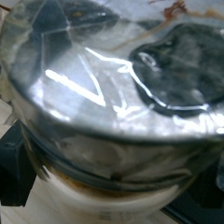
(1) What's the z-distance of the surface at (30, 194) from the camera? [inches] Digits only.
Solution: 6.4
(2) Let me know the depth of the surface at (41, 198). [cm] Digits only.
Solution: 16.2
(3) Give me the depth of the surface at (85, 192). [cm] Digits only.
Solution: 6.5
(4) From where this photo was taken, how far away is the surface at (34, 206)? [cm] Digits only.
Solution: 15.7
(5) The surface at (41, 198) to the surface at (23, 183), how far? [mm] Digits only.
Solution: 104
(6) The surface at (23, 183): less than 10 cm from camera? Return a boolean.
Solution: true
